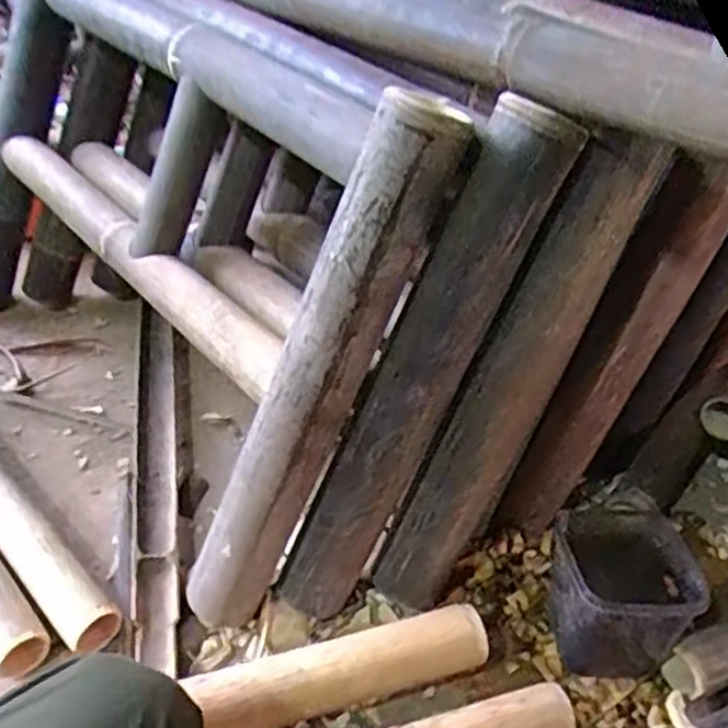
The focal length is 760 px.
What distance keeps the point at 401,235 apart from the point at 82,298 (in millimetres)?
664

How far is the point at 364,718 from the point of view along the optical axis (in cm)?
67.3

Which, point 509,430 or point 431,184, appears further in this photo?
point 509,430

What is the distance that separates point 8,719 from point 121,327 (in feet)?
2.185

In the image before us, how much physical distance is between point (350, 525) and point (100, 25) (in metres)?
0.586

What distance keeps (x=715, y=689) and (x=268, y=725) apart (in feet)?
1.299

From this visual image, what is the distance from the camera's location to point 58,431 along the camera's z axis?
88.9cm

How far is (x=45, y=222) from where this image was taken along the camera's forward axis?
3.132 ft

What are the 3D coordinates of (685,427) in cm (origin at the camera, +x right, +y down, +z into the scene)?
(37.3, 7.3, 87.7)

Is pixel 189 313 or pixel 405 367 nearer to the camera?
pixel 405 367

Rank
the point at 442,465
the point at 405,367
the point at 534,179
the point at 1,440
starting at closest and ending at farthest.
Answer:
the point at 534,179 → the point at 405,367 → the point at 442,465 → the point at 1,440

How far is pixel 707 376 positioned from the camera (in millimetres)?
895

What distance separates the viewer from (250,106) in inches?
29.13

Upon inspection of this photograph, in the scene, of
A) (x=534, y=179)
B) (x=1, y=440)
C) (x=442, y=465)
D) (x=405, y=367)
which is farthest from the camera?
(x=1, y=440)

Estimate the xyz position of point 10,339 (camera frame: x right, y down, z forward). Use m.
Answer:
(-0.464, -0.032, 0.993)

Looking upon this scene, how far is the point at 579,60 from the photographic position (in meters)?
0.525

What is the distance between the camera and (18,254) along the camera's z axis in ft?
3.358

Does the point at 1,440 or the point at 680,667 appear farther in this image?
the point at 1,440

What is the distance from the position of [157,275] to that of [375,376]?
0.817ft

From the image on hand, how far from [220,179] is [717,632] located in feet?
2.145

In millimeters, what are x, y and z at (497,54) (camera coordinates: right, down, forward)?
(100, -232, 567)

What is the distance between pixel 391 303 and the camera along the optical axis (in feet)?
2.004

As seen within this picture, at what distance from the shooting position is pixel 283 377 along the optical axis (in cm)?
61.7
